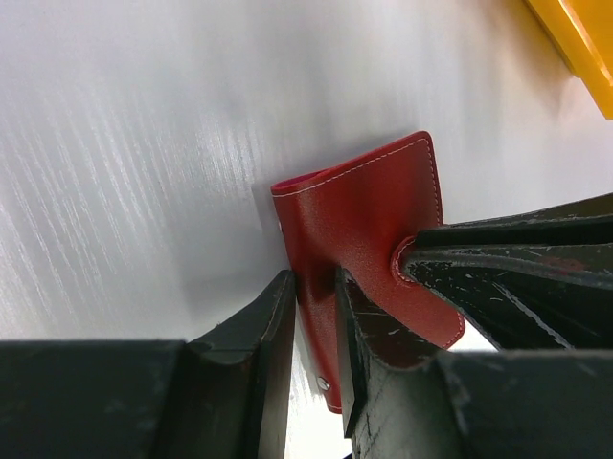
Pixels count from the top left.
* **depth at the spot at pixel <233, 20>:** 12.3 cm
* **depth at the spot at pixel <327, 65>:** 14.3 cm
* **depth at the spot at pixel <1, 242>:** 10.3 cm
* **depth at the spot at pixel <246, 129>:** 13.2 cm
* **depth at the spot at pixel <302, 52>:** 13.7 cm
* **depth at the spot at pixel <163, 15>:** 11.3 cm
